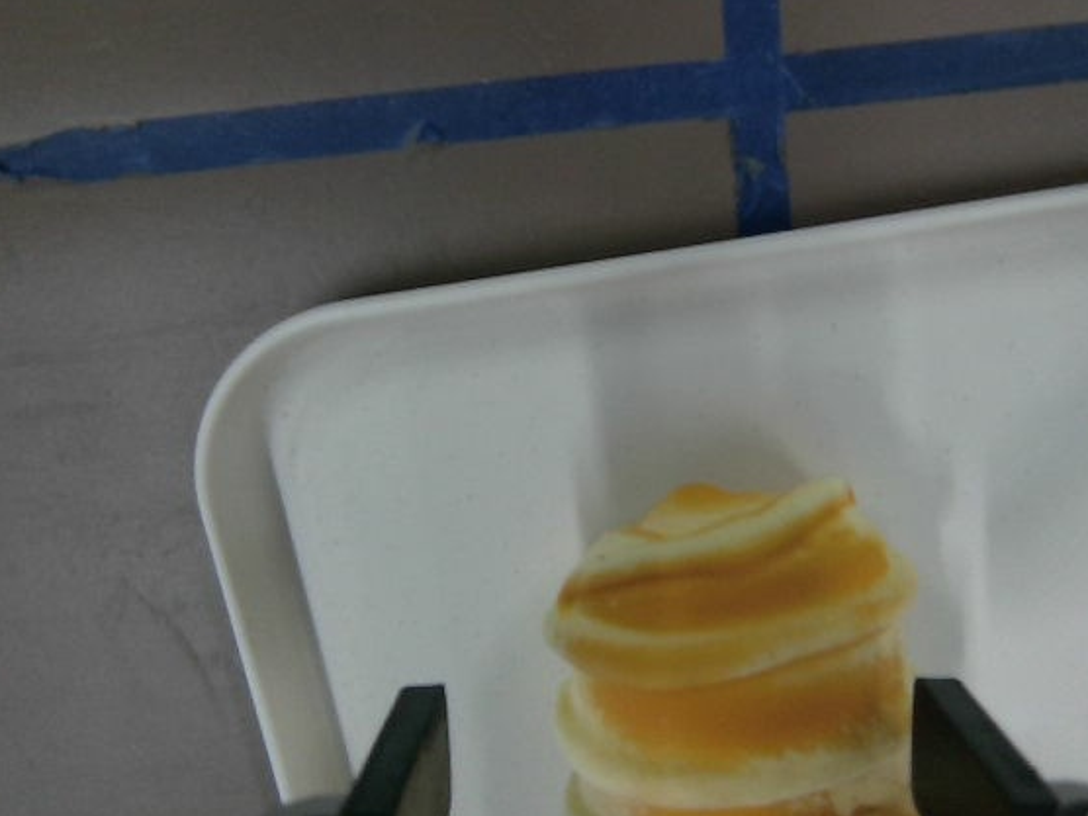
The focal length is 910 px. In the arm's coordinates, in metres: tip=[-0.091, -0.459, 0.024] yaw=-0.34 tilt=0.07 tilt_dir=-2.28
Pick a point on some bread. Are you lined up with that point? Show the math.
Bread: at (732, 680)
Where the gripper would land: (675, 713)
Offset right in the picture ≈ 0.008 m
Offset up in the picture ≈ 0.012 m
Picture right, in the arm's axes = (cos(yaw), sin(yaw)) = (cos(-0.34), sin(-0.34)) = (0.943, -0.333)
Picture up, in the arm's axes = (-sin(yaw), cos(yaw)) = (0.333, 0.943)
Move = offset right × picture right + offset up × picture up = 0.008 × (0.943, -0.333) + 0.012 × (0.333, 0.943) = (0.012, 0.009) m
Target = tip + move = (-0.091, -0.459) + (0.012, 0.009) = (-0.079, -0.450) m
Distance to move = √(0.012² + 0.009²) = 0.015 m
Lined up (within 0.02 m)? 0.015 < 0.02, so yes
